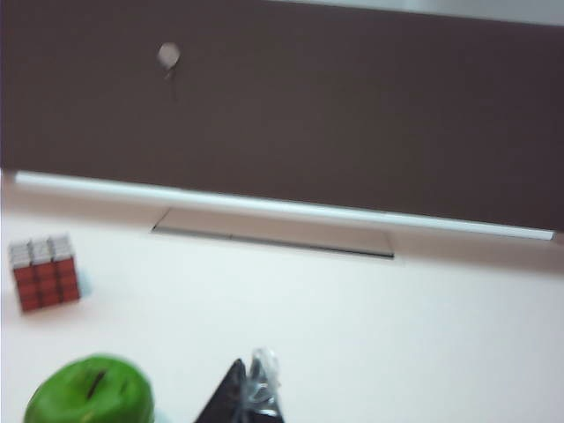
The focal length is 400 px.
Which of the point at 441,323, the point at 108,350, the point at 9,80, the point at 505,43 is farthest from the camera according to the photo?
the point at 9,80

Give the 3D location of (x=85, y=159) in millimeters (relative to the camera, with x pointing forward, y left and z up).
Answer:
(708, 353, 88)

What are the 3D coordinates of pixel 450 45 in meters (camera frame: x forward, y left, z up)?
(0.592, -0.240, 0.242)

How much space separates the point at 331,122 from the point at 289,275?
26.6 centimetres

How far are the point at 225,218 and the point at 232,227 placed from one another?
1.57 inches

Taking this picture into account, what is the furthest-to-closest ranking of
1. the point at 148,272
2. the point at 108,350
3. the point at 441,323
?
the point at 148,272, the point at 441,323, the point at 108,350

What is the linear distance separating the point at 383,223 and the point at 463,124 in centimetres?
21.0

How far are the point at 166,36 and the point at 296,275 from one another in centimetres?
41.1

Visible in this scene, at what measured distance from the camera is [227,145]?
680mm

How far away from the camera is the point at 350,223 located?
0.713 metres

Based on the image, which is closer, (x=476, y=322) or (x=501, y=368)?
(x=501, y=368)

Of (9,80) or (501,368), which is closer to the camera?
(501,368)

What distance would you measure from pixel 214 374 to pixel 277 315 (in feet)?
0.352

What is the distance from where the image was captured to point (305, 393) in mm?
363

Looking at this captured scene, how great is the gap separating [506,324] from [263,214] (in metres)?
0.401

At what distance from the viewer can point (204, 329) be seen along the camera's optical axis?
42.7 cm

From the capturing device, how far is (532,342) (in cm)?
45.8

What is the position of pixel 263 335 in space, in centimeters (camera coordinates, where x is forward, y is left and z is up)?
(42.7, 2.6, -13.3)

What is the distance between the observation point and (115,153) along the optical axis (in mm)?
699

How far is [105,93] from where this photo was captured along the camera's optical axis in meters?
0.656

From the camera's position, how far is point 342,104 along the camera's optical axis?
0.638 m

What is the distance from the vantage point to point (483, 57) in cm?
59.6

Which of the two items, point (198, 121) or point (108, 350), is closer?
point (108, 350)
